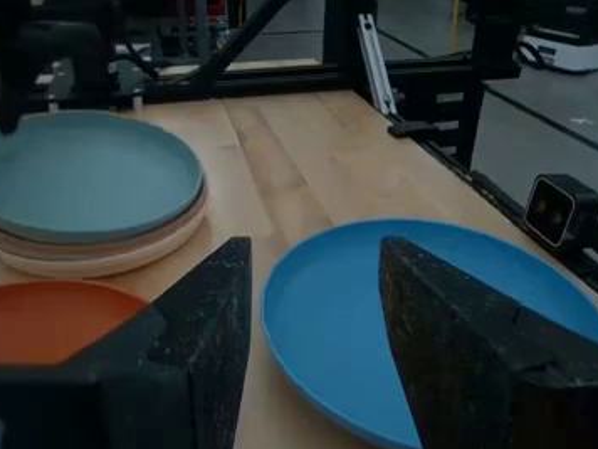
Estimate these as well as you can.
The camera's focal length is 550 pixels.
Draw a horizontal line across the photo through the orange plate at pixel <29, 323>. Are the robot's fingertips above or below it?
above

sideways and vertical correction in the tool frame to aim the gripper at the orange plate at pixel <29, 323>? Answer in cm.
16.2 centimeters to the left and 14.7 centimeters down

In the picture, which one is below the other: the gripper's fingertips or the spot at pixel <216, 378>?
the spot at pixel <216, 378>

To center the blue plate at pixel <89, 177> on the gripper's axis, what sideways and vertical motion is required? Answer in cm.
16.6 centimeters to the left and 10.5 centimeters down

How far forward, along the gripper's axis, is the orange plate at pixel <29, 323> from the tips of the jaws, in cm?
18.5 centimeters

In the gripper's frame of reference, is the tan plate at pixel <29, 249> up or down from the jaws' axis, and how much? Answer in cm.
12.5 centimeters down

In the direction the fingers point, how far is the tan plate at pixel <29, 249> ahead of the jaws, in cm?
24.1 centimeters

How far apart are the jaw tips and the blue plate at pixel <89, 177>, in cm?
38.4 centimeters

